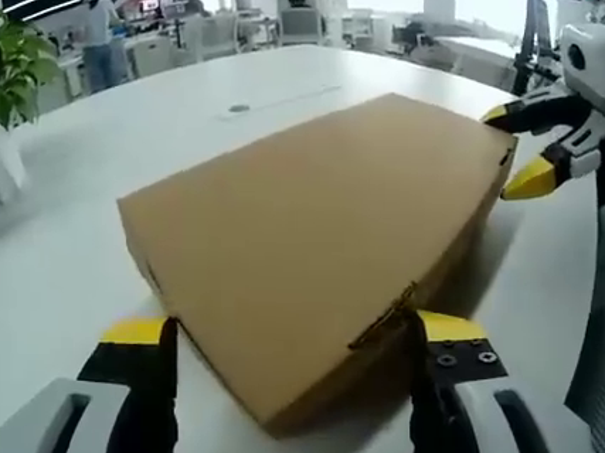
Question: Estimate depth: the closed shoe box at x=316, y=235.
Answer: Approximately 14.2 centimeters.

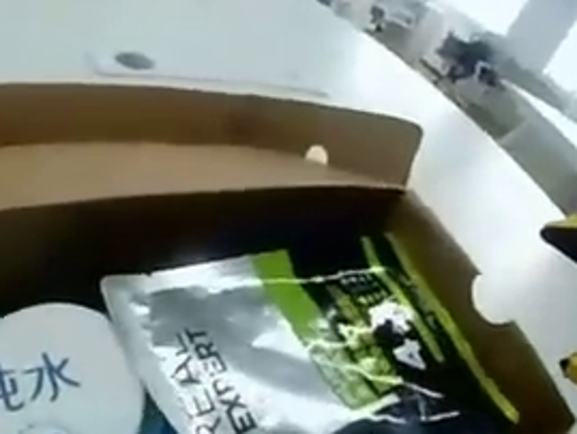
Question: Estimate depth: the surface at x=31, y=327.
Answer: Approximately 12.1 centimeters.

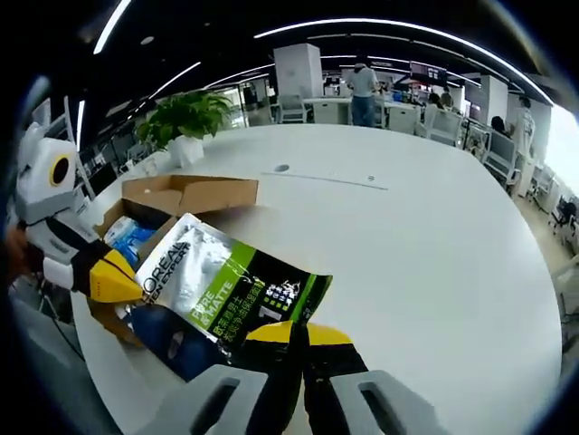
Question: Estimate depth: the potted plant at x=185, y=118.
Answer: Approximately 48.9 centimeters.

